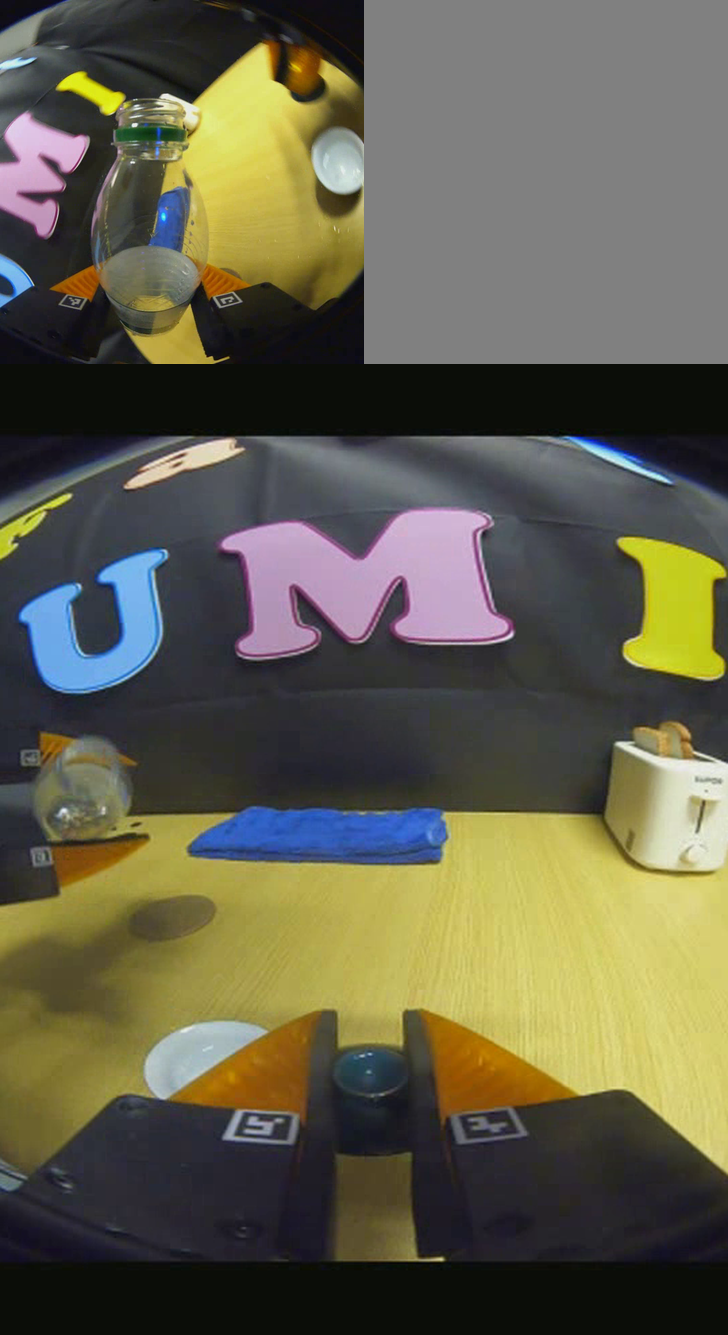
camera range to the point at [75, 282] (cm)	7
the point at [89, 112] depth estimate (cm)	42
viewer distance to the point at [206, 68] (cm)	54
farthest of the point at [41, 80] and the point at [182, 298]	point at [41, 80]
